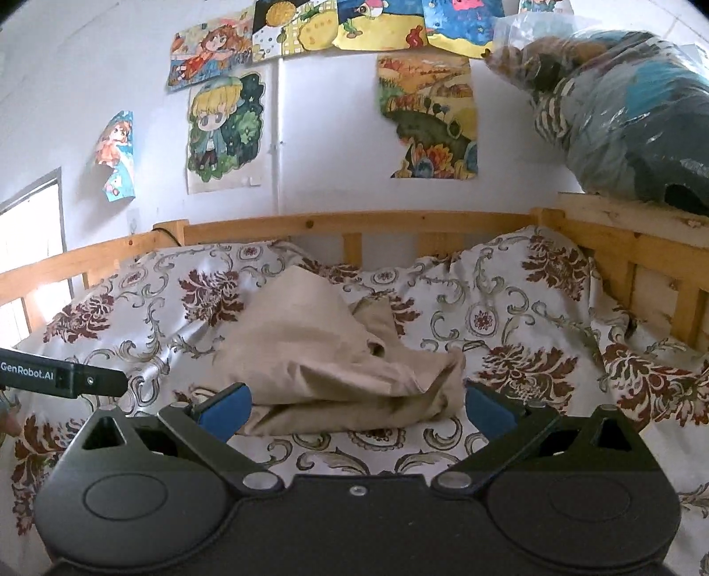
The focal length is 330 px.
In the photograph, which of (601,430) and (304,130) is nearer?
(601,430)

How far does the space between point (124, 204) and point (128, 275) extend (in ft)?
1.695

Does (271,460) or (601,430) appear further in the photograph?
(271,460)

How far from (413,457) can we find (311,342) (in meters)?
0.197

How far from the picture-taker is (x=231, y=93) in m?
0.777

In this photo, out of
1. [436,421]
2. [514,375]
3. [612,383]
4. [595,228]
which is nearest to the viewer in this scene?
[612,383]

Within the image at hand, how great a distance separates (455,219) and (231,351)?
632 millimetres

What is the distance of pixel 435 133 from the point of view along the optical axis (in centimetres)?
78.7

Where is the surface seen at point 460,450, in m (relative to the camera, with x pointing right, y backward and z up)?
(0.102, -0.306, -0.149)

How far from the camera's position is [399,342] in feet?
1.731

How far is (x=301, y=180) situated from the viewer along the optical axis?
0.851m

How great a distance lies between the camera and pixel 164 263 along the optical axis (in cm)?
64.1

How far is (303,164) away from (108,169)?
76.5cm

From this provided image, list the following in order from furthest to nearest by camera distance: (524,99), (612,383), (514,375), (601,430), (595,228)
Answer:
1. (524,99)
2. (595,228)
3. (514,375)
4. (612,383)
5. (601,430)

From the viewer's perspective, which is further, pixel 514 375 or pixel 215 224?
pixel 215 224

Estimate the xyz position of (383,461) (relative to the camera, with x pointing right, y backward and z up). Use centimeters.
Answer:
(2.2, -28.9, -14.9)

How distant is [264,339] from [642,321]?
0.571 m

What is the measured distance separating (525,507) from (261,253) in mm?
797

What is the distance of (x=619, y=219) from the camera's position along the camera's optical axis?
503 mm

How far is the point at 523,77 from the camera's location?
0.542 metres

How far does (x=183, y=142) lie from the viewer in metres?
0.828

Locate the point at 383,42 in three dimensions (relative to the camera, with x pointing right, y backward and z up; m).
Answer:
(0.064, -0.705, 0.731)

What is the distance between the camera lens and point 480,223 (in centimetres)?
78.6
